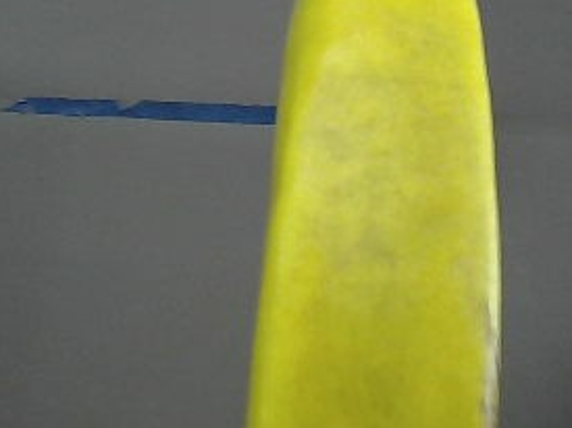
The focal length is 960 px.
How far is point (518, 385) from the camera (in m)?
0.41
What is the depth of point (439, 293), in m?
0.14
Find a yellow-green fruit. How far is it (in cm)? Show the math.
Position in the image: (373, 377)
Edges: (266, 278), (498, 288)
Size in pixels = sqrt((498 - 266)^2 + (288 - 278)^2) = 232 px
True size ≈ 3.4 cm
Depth = focal length * true size / size in pixels = 960 * 3.4 / 232 = 14.1 cm
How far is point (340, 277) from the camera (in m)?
0.14
